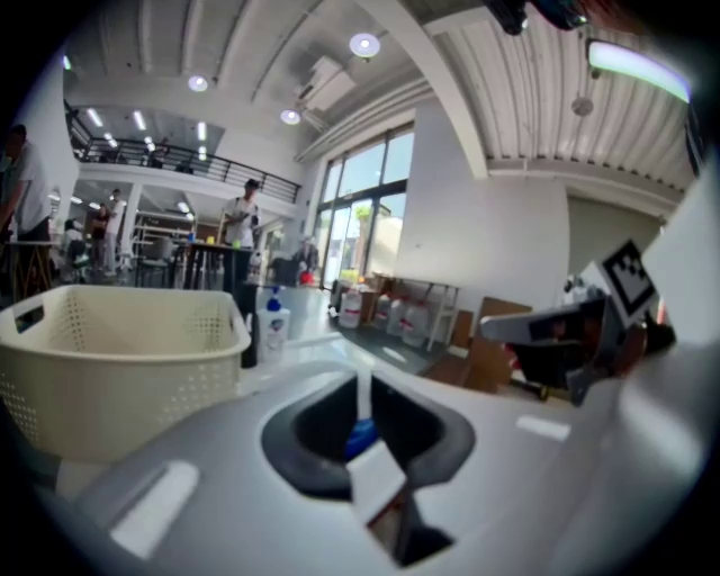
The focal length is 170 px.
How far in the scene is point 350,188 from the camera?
416.7 centimetres

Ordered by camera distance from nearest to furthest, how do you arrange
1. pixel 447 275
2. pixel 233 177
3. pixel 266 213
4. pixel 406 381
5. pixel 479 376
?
1. pixel 406 381
2. pixel 479 376
3. pixel 447 275
4. pixel 233 177
5. pixel 266 213

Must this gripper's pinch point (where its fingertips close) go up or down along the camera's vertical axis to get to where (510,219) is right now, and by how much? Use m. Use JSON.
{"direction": "up", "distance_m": 0.944}

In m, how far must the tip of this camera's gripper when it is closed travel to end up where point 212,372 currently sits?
0.14

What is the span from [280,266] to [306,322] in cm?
386.6

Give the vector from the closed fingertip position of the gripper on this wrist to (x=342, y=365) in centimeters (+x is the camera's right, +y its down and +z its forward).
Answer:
(-5.5, 13.1, 28.6)

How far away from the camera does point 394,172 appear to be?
3219 millimetres

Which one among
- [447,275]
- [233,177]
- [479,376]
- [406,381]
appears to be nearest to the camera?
[406,381]

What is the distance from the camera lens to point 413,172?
256.8cm

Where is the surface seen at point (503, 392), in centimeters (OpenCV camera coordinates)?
(166.5, 120.0, 146.5)

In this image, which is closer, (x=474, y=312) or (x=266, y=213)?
(x=474, y=312)

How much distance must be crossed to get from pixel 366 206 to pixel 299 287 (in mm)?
2754

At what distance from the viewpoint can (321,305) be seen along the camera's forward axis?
10.053 feet

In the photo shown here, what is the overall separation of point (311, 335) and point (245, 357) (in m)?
1.44

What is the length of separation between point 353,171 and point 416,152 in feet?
7.20

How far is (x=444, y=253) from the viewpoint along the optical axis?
7.344ft

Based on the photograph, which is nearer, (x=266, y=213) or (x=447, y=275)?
(x=447, y=275)

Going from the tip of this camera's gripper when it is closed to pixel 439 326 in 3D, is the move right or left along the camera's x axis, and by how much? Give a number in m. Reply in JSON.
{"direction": "right", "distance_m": 1.001}

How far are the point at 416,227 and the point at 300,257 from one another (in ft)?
11.04

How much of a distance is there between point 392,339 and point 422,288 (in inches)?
36.37

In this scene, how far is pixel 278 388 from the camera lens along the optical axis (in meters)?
0.30

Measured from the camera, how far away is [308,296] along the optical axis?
362.5 cm

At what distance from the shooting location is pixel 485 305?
1.82 meters

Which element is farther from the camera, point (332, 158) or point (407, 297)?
point (332, 158)

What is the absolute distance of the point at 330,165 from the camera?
196.81 inches

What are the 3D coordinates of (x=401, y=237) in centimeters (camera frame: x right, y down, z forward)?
(65.9, -87.2, 272.1)

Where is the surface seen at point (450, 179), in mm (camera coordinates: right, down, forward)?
(1360, -1697, 2152)
